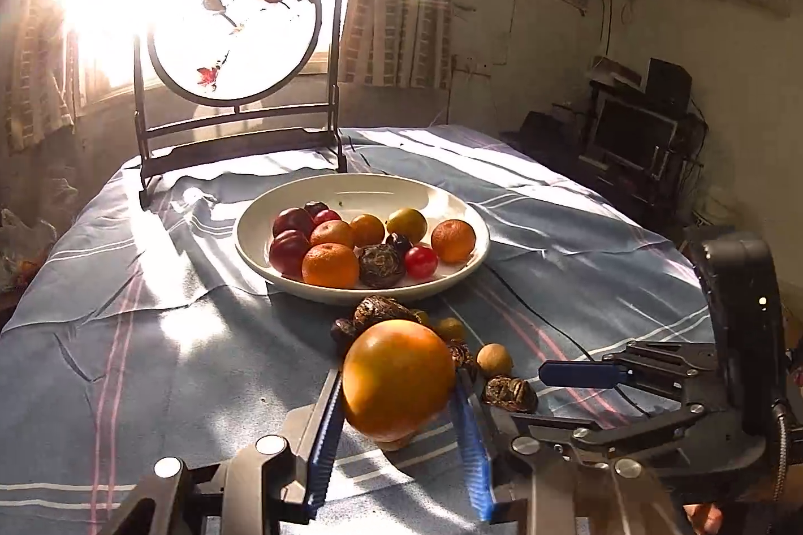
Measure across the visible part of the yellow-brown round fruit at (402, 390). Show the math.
Physical span ≈ 3.7 cm
Edges: (358, 337), (427, 420)
Span in the image = √((427 - 358)² + (420 - 337)²) = 108 px
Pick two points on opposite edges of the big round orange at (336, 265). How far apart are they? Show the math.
Physical span ≈ 4.4 cm
Edges: (302, 264), (358, 266)
Span in the image = √((358 - 302)² + (266 - 264)²) = 56 px
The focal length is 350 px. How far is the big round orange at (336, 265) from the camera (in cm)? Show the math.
Distance from the camera = focal length · physical span / span in the image = 350 · 4.4 / 56 = 27.5 cm
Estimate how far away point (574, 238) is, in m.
0.430
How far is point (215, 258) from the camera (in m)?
0.302
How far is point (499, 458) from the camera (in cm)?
7.4
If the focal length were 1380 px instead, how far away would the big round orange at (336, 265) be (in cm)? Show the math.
Distance from the camera = focal length · physical span / span in the image = 1380 · 4.4 / 56 = 108.4 cm
